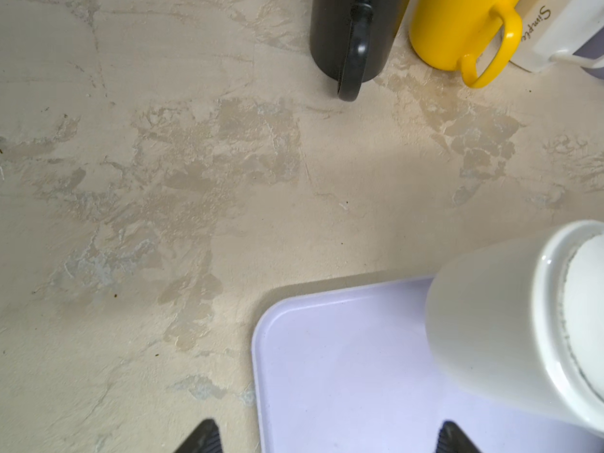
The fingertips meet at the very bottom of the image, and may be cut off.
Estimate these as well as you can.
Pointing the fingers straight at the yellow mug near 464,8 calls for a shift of 11.2 centimetres right and 13.7 centimetres up.
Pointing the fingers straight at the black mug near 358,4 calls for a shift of 2.3 centimetres right and 13.5 centimetres up.
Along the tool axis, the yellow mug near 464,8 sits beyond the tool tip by 25.7 centimetres.
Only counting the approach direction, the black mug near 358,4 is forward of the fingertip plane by 22.9 centimetres.
